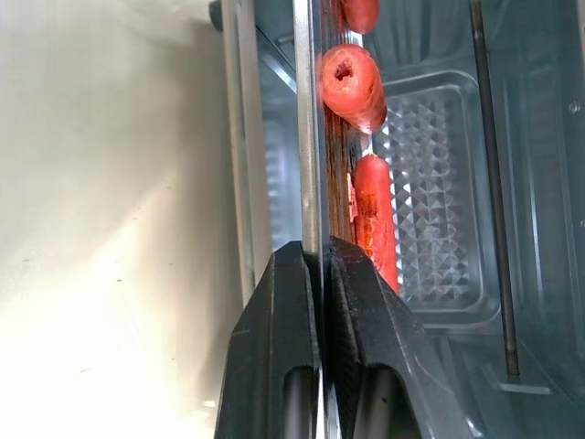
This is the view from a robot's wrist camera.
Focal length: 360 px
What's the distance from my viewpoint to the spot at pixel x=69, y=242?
0.13 metres

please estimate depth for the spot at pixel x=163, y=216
0.18 metres

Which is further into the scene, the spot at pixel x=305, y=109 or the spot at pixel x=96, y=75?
the spot at pixel x=96, y=75

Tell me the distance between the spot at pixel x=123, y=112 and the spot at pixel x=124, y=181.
0.03 metres

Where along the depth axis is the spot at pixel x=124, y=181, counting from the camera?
0.16 metres

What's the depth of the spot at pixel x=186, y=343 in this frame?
0.18 metres

